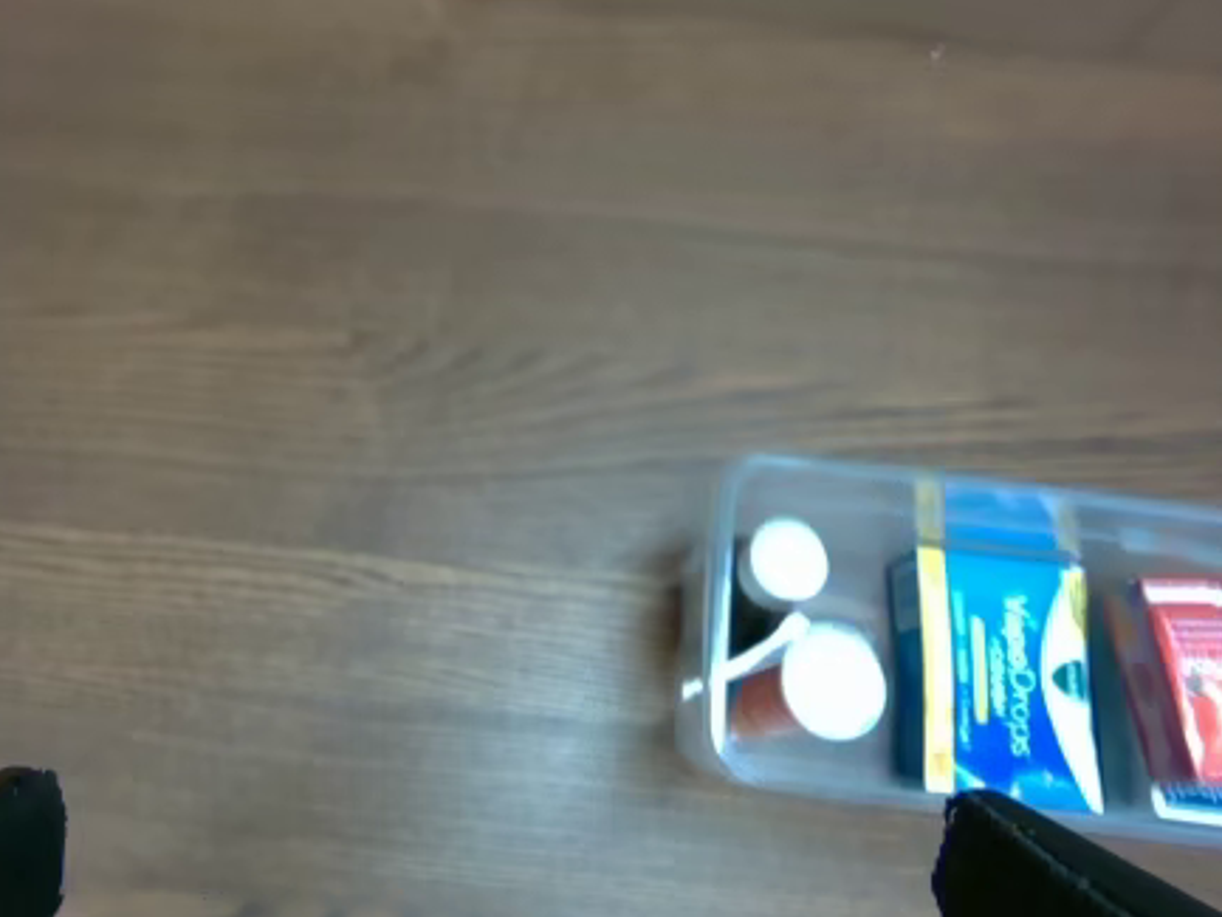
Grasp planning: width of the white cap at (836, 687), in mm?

~35 mm

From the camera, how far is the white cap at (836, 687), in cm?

~30.7 cm

